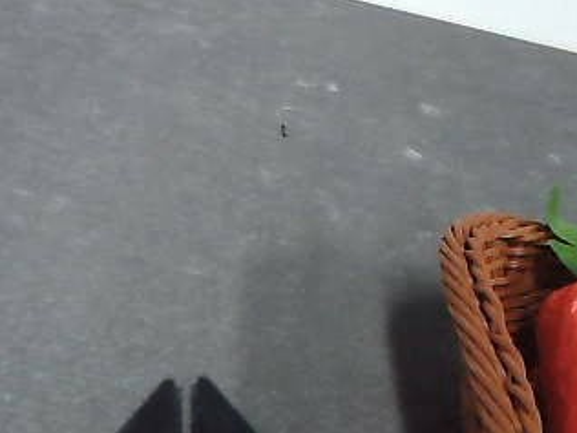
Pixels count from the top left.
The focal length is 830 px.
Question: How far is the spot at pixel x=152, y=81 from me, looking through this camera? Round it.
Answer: Roughly 50 cm

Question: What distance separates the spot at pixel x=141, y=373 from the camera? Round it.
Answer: Roughly 30 cm

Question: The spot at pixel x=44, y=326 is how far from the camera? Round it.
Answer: Roughly 30 cm

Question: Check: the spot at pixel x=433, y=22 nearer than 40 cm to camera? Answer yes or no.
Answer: No

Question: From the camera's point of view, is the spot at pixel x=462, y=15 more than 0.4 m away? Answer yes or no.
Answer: Yes

